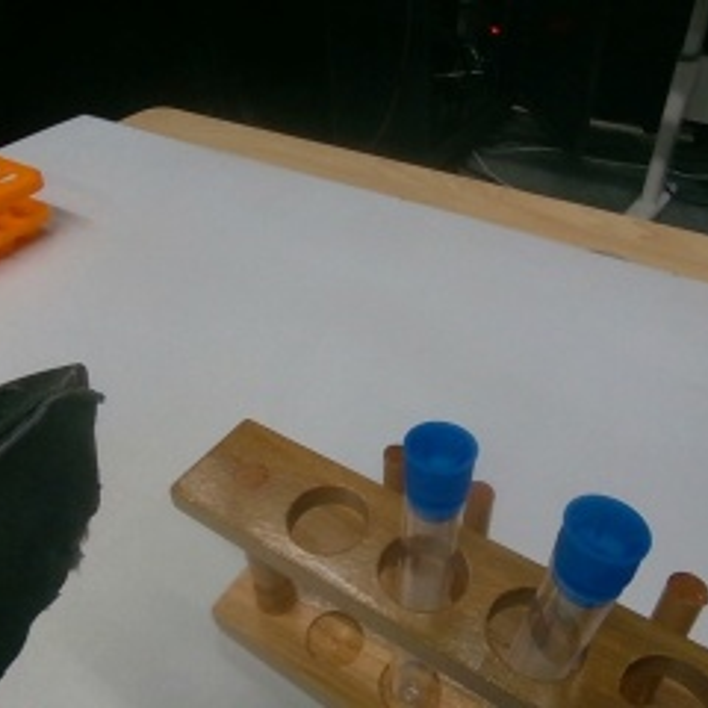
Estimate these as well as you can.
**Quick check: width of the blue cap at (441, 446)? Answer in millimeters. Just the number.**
14

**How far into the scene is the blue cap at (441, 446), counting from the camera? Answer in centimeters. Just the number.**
14.3

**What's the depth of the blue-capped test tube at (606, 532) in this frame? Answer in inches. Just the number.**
4.9

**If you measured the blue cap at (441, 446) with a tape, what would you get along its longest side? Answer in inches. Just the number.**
0.9

